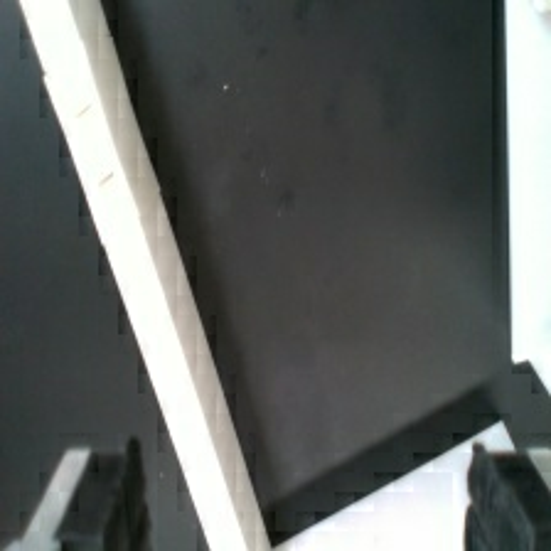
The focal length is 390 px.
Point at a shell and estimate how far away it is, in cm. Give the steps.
Location: (148, 271)
Edge pixels: (116, 284), (184, 263)
Size in the image = √((184 − 116)² + (284 − 263)²) = 71 px
Physical size ≈ 3.8 cm
Depth = focal length × physical size ÷ size in the image = 390 × 3.8 ÷ 71 = 20.9 cm
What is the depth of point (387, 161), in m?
0.207
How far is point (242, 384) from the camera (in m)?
0.239
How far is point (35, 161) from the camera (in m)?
0.218
